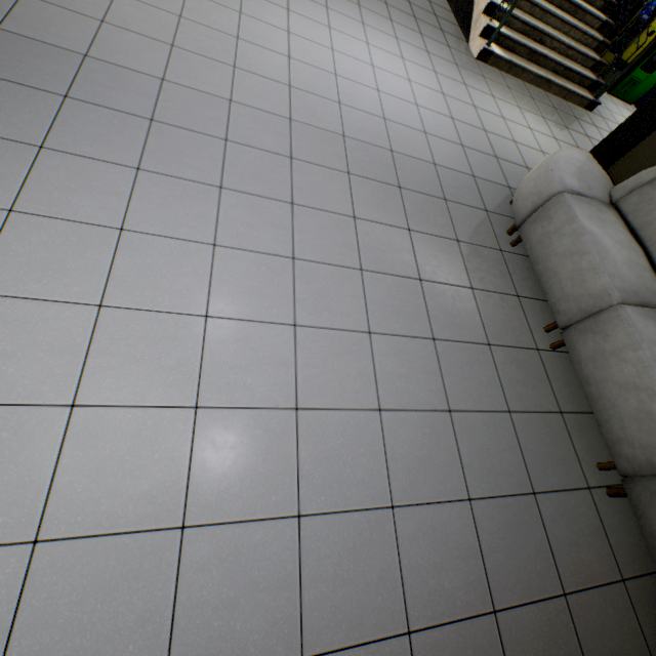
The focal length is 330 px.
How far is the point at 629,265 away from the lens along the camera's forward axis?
2430 mm

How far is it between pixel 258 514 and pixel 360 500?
510 mm

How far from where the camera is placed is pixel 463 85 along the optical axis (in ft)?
14.8

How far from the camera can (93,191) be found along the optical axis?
1909 millimetres

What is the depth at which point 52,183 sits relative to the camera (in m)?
1.84

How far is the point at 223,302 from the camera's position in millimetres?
1881

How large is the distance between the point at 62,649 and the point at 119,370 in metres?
1.00

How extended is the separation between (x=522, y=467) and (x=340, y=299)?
158 centimetres

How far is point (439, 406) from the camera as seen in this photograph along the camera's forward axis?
81.7 inches

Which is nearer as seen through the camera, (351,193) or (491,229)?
(351,193)

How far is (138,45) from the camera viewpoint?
260cm

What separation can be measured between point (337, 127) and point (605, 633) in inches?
158

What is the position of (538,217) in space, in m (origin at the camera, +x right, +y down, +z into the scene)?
(1.83, -0.96, 2.85)

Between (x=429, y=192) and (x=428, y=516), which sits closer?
(x=428, y=516)

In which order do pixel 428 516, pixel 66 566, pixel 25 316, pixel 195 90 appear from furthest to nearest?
1. pixel 195 90
2. pixel 428 516
3. pixel 25 316
4. pixel 66 566

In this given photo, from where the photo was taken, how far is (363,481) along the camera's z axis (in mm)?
1710

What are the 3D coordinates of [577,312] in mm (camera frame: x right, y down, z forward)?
(1883, -120, 2475)

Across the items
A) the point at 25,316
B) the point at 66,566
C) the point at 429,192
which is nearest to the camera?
the point at 66,566

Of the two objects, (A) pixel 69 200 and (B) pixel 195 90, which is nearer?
(A) pixel 69 200

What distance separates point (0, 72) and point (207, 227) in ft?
5.26

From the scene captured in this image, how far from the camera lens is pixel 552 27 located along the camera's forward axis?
5562 mm

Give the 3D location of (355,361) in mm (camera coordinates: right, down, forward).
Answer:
(166, 204, 2008)

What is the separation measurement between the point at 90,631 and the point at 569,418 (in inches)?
115
